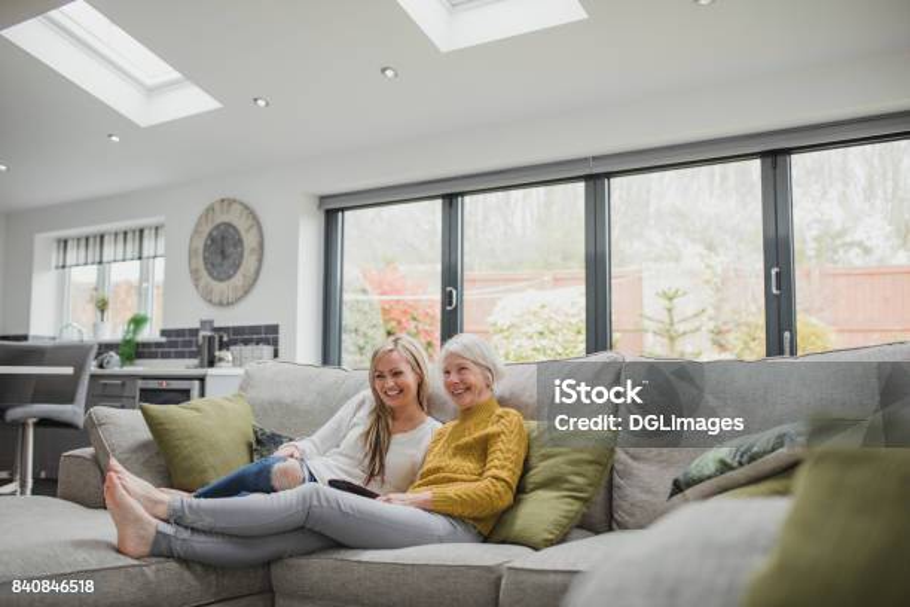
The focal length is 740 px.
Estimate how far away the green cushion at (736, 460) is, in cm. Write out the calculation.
Opposite edges: (673, 480), (808, 426)
Real span ≈ 35.8 cm
Span in pixels = √((808 - 673)² + (480 - 426)²) = 145 px
Distance = focal length × real span / span in pixels = 740 × 35.8 / 145 = 182.7 cm
